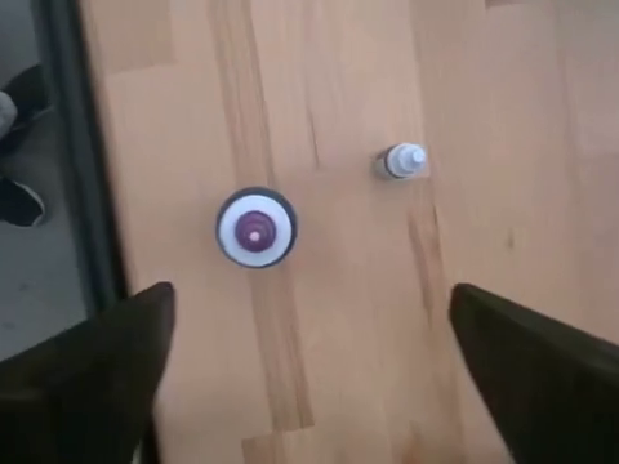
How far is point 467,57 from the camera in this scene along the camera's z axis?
10.43 inches

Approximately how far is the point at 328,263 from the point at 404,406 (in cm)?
10.4

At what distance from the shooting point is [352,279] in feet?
0.868

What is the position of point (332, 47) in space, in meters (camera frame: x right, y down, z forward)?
(0.014, -0.114, 0.258)

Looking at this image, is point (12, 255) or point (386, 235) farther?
point (12, 255)

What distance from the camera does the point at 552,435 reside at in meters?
0.072

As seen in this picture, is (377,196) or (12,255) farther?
(12,255)

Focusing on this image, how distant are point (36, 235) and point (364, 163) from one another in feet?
3.113

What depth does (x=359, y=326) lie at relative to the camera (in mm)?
266

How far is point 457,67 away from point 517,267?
13.1cm

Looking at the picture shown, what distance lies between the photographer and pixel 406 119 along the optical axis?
26.3 cm

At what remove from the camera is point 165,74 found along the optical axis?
0.820ft

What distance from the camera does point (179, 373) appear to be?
10.13 inches

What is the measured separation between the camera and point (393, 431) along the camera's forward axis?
270mm

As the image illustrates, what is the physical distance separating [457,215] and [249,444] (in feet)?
0.639

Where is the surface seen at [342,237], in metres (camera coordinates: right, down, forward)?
(0.020, 0.004, 0.263)

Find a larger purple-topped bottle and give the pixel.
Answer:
(255, 228)

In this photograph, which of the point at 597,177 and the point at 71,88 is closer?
the point at 71,88
